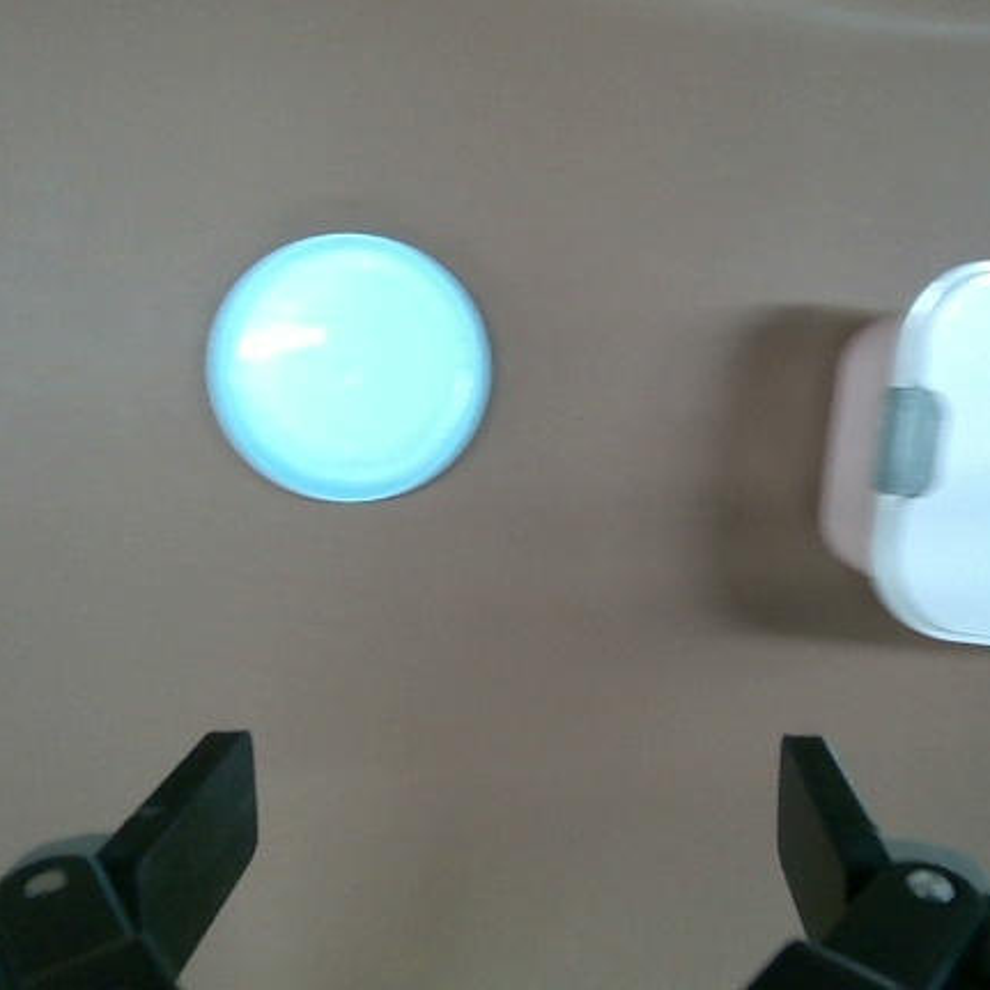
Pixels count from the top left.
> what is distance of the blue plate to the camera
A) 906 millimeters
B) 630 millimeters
B) 630 millimeters
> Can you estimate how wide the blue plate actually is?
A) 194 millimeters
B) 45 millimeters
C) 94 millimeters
A) 194 millimeters
